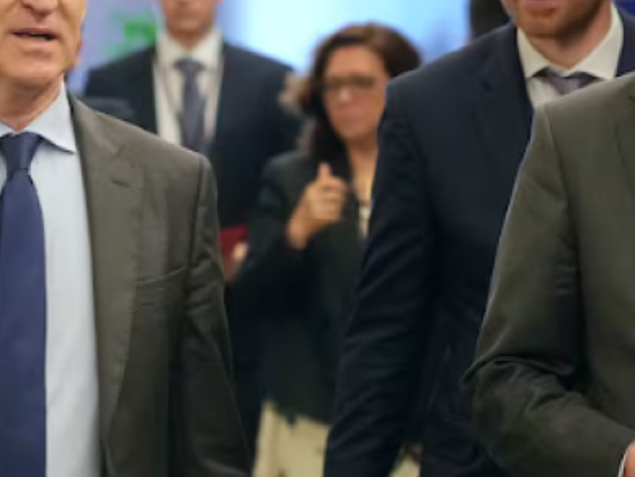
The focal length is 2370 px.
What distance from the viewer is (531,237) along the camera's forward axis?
9.15 feet

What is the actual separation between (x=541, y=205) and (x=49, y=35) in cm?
62

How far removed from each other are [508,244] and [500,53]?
765 millimetres

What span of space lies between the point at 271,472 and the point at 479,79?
8.69 feet

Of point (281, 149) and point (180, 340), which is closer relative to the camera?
point (180, 340)

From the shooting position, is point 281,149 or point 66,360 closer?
point 66,360

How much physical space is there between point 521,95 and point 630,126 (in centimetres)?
68

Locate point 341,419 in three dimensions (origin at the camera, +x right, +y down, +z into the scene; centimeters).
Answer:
(4, 27, 355)

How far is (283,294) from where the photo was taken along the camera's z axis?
5.90 m

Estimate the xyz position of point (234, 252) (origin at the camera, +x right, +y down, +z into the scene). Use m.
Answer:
(-0.22, 0.04, 6.29)

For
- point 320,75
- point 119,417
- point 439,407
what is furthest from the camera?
point 320,75

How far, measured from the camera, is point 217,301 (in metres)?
2.89

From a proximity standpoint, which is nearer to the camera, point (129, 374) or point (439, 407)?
point (129, 374)

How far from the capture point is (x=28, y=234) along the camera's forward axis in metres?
2.75

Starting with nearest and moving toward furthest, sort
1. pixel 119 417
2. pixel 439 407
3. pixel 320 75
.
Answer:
1. pixel 119 417
2. pixel 439 407
3. pixel 320 75

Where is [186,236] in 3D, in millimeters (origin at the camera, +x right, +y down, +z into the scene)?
(-158, -3, 2863)

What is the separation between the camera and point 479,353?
9.28 feet

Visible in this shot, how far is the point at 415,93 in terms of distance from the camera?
349 centimetres

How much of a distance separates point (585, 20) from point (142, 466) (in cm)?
112

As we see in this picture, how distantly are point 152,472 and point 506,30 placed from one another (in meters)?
1.11

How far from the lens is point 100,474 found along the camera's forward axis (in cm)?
273

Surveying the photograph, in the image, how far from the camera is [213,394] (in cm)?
285

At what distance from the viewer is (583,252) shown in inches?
109
